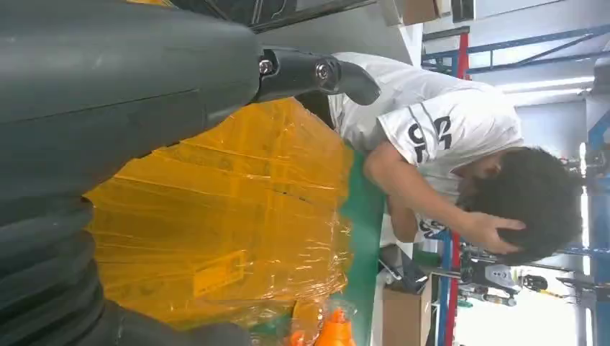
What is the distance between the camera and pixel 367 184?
821 millimetres

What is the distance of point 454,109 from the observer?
0.665 meters

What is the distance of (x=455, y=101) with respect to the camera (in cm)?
67.1

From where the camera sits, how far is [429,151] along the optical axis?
2.179 ft

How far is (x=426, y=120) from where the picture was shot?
0.661 meters

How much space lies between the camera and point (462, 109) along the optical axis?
26.27 inches

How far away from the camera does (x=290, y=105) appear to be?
1.540ft

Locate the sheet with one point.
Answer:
[229, 216]

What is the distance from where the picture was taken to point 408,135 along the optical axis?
0.655 metres
